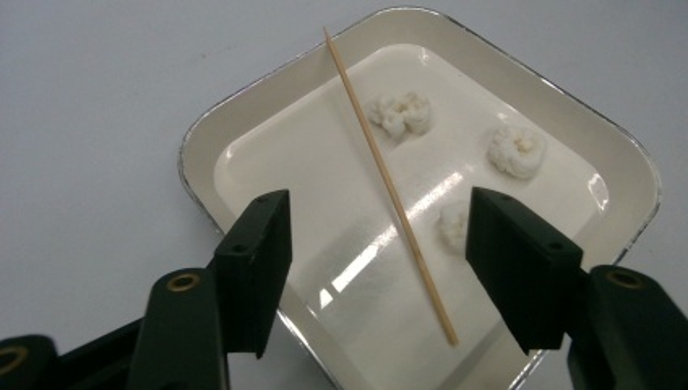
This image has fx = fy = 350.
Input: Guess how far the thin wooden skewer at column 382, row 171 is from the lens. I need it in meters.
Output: 0.156
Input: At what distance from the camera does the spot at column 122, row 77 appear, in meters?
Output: 0.186
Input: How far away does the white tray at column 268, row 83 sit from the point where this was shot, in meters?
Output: 0.161
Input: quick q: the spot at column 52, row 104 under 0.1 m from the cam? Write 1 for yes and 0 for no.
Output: 0
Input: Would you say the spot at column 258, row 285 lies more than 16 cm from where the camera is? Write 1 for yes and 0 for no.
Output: 0
